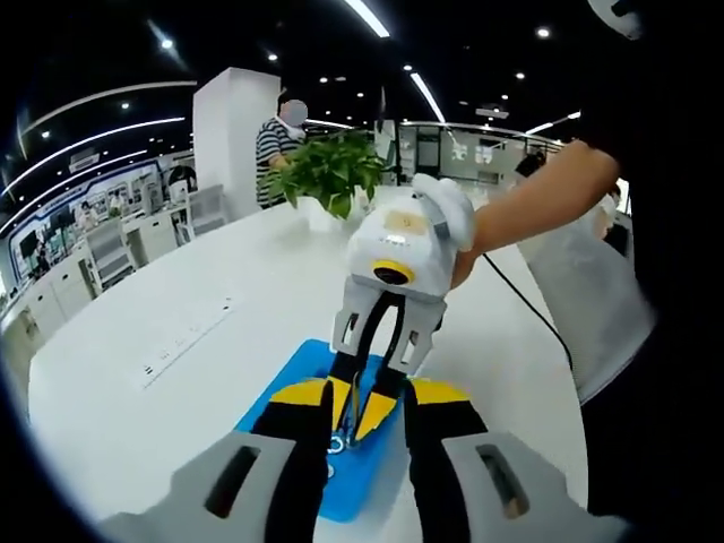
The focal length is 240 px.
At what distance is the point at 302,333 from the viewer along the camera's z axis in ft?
1.133

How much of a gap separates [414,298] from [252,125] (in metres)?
3.508

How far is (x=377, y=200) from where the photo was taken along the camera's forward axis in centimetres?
121.2

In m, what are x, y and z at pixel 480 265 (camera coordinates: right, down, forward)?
(0.274, -0.017, 0.534)

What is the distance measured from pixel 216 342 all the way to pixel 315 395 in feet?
1.051

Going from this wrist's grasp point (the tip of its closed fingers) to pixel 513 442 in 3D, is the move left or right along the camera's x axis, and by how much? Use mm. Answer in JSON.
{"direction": "right", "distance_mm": 42}

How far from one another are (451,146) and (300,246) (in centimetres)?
585.3

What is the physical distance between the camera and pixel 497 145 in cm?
464.4

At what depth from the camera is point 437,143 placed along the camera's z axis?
17.025 feet

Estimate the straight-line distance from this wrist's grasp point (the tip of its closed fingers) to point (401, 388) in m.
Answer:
0.061

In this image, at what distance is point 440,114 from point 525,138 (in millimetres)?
2224

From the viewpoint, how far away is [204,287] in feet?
1.520

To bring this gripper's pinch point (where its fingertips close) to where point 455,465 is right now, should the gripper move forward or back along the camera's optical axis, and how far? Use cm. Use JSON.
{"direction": "back", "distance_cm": 6.9}

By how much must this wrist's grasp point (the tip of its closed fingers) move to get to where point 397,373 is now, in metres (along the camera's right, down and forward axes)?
(0.019, 0.017, 0.051)

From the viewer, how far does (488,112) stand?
13.473 ft

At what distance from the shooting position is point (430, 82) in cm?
334.1

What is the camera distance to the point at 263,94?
8.247 ft

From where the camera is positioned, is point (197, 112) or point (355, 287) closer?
point (355, 287)

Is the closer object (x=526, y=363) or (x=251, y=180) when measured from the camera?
(x=526, y=363)

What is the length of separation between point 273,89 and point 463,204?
13.081ft

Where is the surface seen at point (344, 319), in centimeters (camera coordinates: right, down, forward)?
(-1.8, 3.8, 19.1)

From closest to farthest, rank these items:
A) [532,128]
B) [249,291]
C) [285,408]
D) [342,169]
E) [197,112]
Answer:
[285,408], [249,291], [342,169], [197,112], [532,128]

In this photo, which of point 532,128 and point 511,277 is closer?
point 511,277

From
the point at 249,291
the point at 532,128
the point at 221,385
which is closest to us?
the point at 221,385

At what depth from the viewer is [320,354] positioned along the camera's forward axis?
0.259m

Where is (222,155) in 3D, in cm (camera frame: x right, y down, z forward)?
(-188.1, -151.9, 241.9)

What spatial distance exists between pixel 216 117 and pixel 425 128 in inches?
186.85
